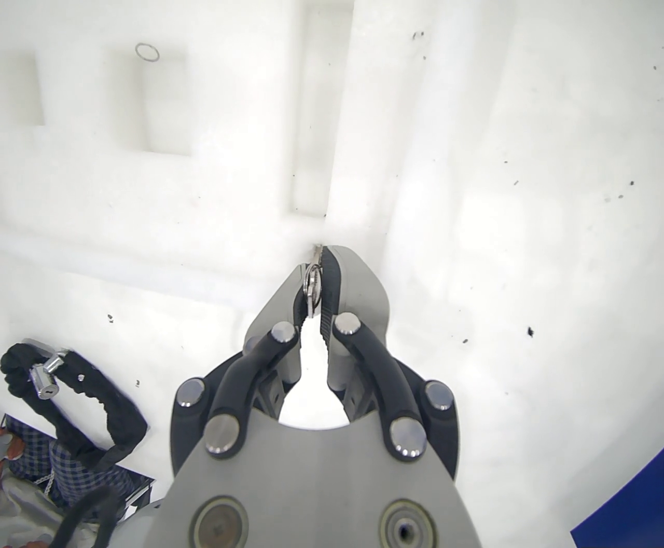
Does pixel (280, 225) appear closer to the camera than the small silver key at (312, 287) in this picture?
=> No
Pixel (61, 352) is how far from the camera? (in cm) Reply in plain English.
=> The z-distance from the camera to pixel (61, 352) is 25.6 cm.
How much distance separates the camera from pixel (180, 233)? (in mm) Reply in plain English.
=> The z-distance from the camera to pixel (180, 233) is 168 mm.
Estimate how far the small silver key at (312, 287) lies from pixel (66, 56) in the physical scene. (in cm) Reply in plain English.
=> The distance separating pixel (66, 56) and the small silver key at (312, 287) is roughly 19.5 cm.
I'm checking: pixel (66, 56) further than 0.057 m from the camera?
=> Yes
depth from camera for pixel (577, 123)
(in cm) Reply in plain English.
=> The range from the camera to pixel (577, 123) is 11.5 cm.
